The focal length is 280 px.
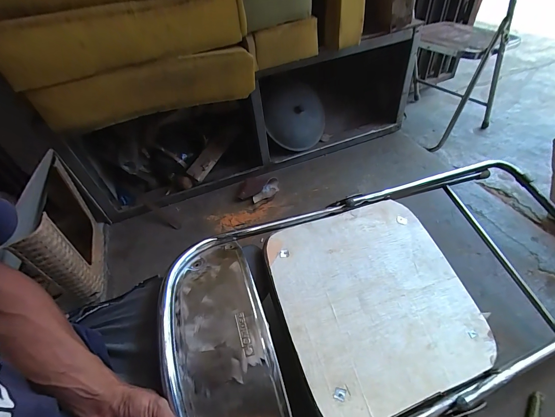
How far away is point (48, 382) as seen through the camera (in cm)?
34.0

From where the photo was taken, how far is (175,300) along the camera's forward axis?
47.3 centimetres

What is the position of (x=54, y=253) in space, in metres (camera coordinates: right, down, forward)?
(-0.475, 0.095, 0.604)

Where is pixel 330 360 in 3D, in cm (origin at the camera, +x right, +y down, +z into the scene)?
(9.0, 25.9, 48.3)

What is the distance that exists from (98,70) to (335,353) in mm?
771

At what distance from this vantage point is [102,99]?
0.68 meters

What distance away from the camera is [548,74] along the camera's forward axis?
1.93 meters

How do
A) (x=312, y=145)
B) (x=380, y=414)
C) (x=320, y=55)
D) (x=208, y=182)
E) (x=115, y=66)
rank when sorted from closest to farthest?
(x=380, y=414) → (x=115, y=66) → (x=320, y=55) → (x=208, y=182) → (x=312, y=145)

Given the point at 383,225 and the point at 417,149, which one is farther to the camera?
the point at 417,149

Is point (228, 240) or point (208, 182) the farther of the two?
point (208, 182)

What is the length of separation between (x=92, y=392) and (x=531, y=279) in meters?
0.94

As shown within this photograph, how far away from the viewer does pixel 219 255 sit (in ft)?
1.79

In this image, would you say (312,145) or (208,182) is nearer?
(208,182)

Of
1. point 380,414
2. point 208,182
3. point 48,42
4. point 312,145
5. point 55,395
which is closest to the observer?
point 55,395

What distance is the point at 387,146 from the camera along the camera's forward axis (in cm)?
118.9

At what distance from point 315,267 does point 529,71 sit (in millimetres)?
2497

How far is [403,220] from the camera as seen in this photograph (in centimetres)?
65.9

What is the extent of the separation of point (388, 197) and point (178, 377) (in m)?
0.57

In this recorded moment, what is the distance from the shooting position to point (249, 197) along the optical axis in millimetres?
1009

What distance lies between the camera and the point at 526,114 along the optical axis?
156.7 centimetres

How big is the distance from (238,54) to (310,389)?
764 millimetres

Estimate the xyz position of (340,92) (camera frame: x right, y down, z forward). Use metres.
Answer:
(0.240, -0.440, 1.072)

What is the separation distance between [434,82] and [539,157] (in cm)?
82.4
